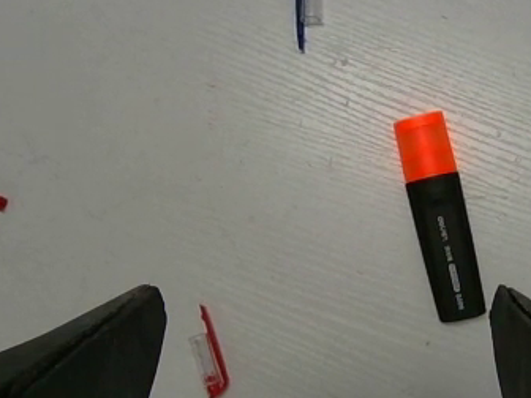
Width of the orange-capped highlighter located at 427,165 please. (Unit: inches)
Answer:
1.0 inches
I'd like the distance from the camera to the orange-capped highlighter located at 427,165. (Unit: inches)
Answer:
12.2 inches
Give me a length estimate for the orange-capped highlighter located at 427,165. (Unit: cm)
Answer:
10.4 centimeters
